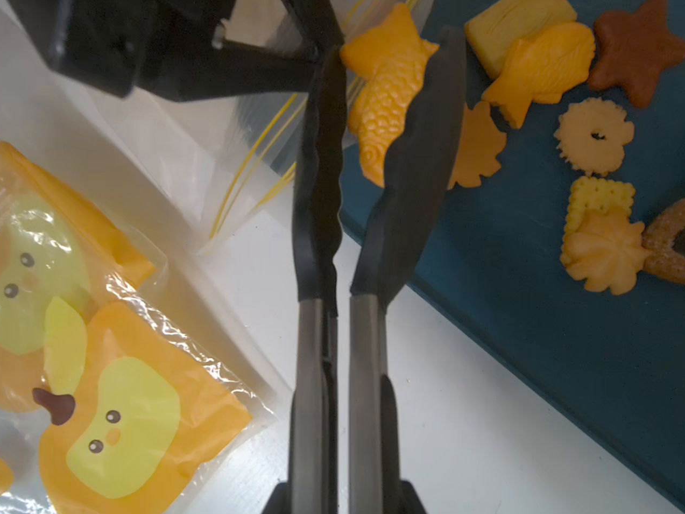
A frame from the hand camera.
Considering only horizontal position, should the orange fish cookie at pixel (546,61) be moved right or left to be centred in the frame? left
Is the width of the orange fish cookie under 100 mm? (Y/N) Y
